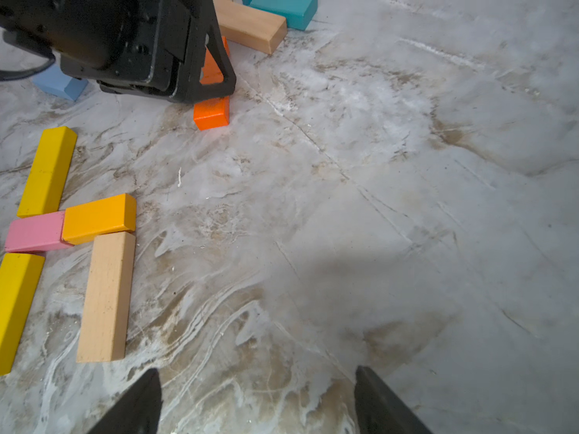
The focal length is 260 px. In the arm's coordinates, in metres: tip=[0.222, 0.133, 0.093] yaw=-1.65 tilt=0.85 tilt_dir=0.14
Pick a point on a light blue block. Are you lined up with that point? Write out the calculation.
Light blue block: pixel (52, 82)
Where the gripper would land if lowered vertically: (291, 363)
Offset right in the picture ≈ -0.252 m
Offset up in the picture ≈ 0.261 m
Picture right, in the arm's axes = (cos(yaw), sin(yaw)) = (cos(-1.65), sin(-1.65)) = (-0.079, -0.997)
Picture up, in the arm's axes = (-sin(yaw), cos(yaw)) = (0.997, -0.079)
Move = offset right × picture right + offset up × picture up = -0.252 × (-0.079, -0.997) + 0.261 × (0.997, -0.079) = (0.280, 0.231) m
Target = tip + move = (0.222, 0.133) + (0.280, 0.231) = (0.502, 0.364) m
Length of the move = √(0.280² + 0.231²) = 0.363 m
Lined up (within 0.02 m)? 0.363 ≥ 0.02, so no
